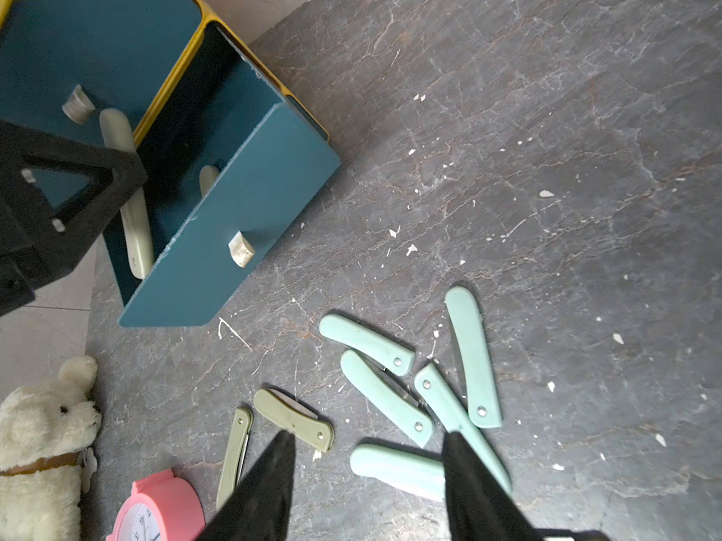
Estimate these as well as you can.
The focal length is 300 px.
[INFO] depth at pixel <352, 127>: 0.33 m
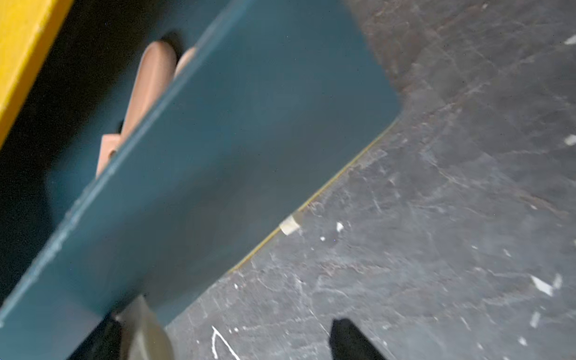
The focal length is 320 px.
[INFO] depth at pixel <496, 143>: 0.22 m
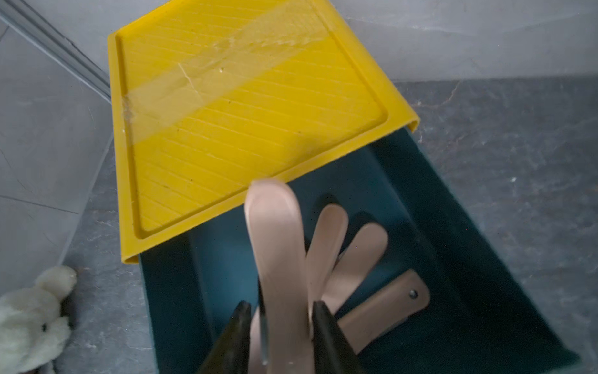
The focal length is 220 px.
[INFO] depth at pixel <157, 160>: 0.14 m
